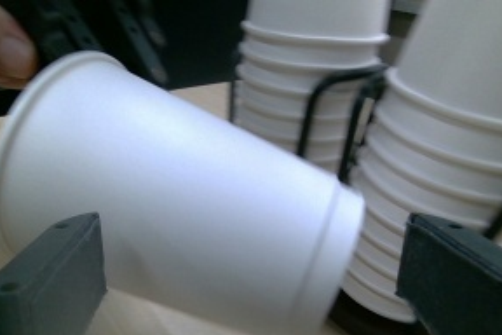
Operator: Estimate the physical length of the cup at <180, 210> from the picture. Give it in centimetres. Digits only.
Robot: 11.9
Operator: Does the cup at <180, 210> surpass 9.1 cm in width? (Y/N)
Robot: N
